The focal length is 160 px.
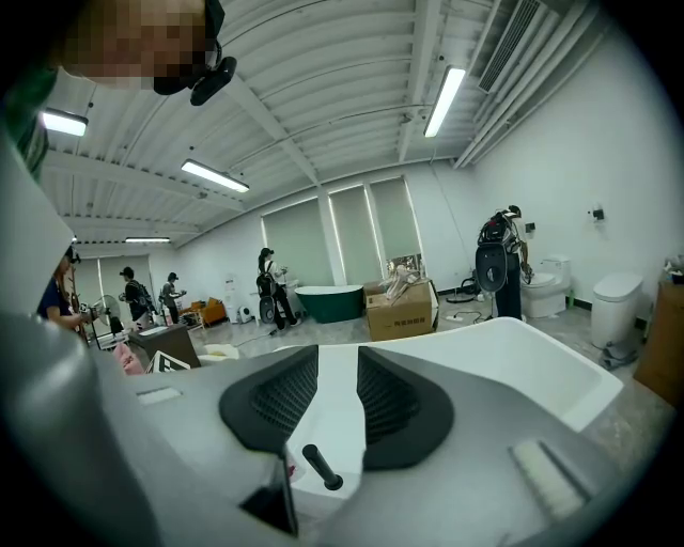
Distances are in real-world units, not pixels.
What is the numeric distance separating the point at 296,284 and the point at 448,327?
2.917 m

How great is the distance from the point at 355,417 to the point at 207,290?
17.857 feet

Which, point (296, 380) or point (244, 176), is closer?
point (296, 380)

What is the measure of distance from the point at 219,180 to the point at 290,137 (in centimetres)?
120.3

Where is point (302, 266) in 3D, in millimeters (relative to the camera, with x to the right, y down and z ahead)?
(-781, -24, 3618)

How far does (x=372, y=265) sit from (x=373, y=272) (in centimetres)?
16.0

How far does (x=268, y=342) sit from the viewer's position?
2.424 metres

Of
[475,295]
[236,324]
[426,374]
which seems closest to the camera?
[426,374]

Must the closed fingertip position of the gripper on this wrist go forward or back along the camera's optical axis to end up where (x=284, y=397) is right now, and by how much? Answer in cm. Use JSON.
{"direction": "back", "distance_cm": 3.8}

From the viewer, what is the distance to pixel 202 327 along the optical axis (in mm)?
3466

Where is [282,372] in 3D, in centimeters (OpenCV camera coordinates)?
(-2.7, 5.3, 7.0)

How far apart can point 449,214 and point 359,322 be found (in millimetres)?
2775

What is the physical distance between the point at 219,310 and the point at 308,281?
2.836 m

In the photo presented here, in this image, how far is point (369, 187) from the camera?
3199mm

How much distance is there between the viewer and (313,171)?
290.1 centimetres

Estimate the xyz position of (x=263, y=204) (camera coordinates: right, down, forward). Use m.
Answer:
(-1.794, -1.533, 3.582)

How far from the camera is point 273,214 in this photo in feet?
12.027

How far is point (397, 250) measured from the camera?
3.208 meters

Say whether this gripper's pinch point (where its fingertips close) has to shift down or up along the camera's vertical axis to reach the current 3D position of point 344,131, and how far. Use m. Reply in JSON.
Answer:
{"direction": "up", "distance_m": 2.125}

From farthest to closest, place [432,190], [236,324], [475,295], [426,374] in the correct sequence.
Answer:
[236,324]
[432,190]
[475,295]
[426,374]

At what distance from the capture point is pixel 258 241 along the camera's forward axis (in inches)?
143.72

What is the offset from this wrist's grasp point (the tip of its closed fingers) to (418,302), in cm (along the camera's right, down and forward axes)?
(90.4, 33.8, 154.8)

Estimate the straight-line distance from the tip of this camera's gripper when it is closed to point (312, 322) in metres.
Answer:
3.113

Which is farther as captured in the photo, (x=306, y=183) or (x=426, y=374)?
(x=306, y=183)

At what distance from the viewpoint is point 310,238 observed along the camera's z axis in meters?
3.530

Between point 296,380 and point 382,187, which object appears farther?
point 382,187

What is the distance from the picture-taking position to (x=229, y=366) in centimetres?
6.5
